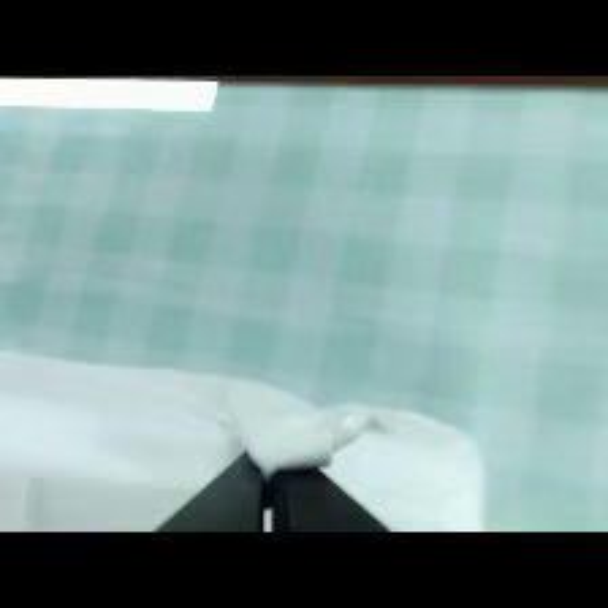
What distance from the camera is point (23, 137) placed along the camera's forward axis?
0.64 m

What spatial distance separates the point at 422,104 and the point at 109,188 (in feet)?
0.97

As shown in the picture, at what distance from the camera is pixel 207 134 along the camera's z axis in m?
0.59

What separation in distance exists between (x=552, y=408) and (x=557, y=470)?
0.140 feet

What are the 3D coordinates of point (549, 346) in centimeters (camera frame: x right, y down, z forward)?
(20.5, 0.6, 44.7)

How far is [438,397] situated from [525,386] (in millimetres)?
60

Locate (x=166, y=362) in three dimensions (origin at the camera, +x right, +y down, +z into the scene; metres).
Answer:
(-0.084, 0.021, 0.538)

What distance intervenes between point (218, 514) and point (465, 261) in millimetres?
394

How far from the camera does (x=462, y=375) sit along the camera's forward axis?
0.46 meters

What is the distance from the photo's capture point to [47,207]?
613mm

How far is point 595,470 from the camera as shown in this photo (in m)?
0.42

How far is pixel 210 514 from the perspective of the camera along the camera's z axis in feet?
0.45

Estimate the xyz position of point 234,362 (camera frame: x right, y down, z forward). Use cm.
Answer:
(-2.4, 2.0, 51.8)

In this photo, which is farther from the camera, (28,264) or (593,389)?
(28,264)

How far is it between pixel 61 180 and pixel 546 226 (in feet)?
1.46

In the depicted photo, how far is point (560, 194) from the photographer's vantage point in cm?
47.5

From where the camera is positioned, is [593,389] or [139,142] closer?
[593,389]

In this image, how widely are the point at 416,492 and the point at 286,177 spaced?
28.9 centimetres

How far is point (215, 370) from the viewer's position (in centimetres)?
52.3

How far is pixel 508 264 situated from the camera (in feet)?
1.55
